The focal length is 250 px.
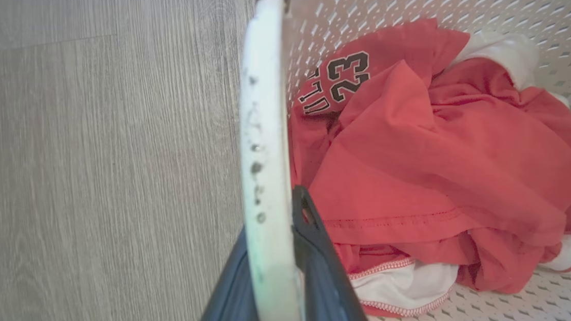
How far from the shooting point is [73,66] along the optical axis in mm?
252

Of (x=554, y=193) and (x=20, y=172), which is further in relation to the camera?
(x=20, y=172)

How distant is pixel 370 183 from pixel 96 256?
10.17 inches

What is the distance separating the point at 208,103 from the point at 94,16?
0.501ft

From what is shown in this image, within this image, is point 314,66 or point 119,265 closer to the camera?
point 314,66

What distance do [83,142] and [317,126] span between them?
0.753ft

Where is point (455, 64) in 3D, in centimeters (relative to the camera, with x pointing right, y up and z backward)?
(13.1, 7.5, -18.7)

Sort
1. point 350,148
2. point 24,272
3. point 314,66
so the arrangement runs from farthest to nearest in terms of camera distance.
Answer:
point 24,272
point 314,66
point 350,148

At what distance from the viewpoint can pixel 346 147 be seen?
15.0 cm

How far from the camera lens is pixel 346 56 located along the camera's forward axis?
0.17 meters

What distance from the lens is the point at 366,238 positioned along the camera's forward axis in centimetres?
15.4

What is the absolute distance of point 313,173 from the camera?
17.3 cm

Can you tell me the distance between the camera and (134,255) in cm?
23.8

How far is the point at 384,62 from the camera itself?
16.6 centimetres

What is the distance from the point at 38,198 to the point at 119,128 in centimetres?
10.2

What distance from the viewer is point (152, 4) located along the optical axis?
0.872 feet

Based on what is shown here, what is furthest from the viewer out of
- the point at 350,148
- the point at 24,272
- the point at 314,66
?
the point at 24,272

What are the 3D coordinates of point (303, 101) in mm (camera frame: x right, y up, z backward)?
(13, 42, -179)

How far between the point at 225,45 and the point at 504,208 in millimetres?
277

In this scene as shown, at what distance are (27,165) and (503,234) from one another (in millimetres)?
405

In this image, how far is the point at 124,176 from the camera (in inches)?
9.57

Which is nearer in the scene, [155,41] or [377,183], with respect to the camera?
[377,183]

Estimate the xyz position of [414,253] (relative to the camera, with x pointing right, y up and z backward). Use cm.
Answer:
(8.5, -6.1, -16.2)
